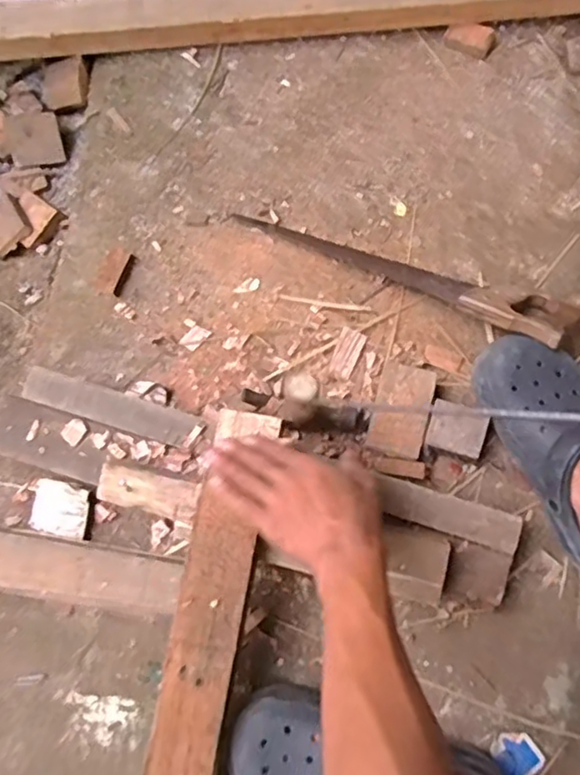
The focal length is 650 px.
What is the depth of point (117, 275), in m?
0.747
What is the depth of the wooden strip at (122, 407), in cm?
67.7
